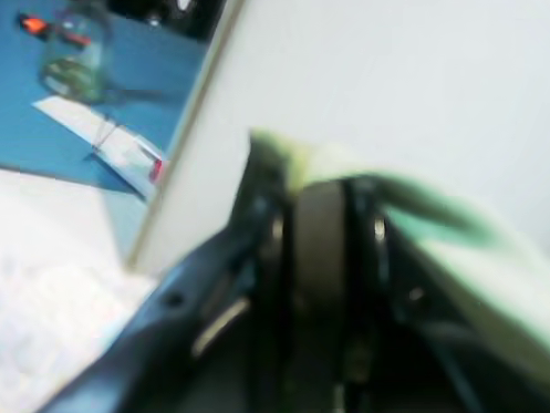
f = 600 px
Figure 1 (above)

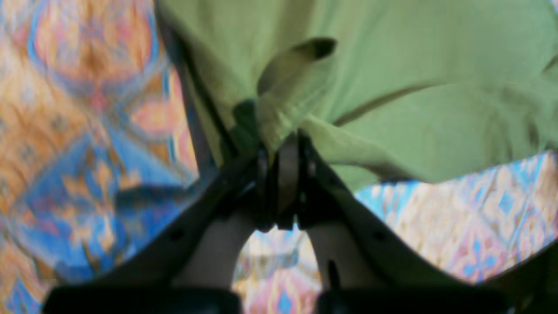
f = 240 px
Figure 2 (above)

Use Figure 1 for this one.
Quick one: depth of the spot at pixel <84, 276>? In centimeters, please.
65.2 cm.
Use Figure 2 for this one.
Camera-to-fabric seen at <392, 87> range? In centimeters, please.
22.9 cm.
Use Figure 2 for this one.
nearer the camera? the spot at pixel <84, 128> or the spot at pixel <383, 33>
The spot at pixel <84, 128>.
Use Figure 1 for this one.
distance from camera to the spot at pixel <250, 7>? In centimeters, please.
55.7 cm.
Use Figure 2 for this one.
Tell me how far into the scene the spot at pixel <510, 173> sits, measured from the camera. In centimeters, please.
28.0 cm.
